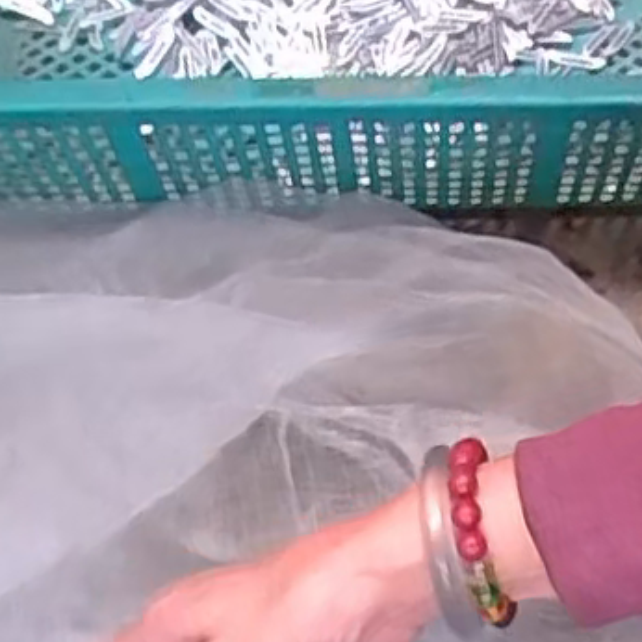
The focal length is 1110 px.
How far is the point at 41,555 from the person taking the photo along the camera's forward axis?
452 millimetres

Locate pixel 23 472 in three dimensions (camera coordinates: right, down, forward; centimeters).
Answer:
(-11.8, 6.0, 46.8)

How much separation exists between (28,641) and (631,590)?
259 mm

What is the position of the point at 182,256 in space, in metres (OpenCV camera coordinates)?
(-0.063, -0.030, 0.526)

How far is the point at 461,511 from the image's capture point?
0.348 metres

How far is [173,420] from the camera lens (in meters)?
0.457

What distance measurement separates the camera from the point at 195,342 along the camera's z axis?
476 mm

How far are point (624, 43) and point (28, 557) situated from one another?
421 millimetres

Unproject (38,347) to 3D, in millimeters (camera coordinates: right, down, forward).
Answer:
(-123, 11, 509)

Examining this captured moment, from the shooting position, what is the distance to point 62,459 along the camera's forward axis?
46.8cm

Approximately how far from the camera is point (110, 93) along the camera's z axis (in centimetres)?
47.8

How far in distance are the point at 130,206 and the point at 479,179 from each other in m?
0.177

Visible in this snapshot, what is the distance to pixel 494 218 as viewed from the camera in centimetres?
57.6

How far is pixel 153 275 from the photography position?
52.0cm

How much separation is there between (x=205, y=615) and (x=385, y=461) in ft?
0.390

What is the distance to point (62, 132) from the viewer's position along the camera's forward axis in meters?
0.505

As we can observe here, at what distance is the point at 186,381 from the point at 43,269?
10.5 cm

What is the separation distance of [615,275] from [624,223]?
3.6cm
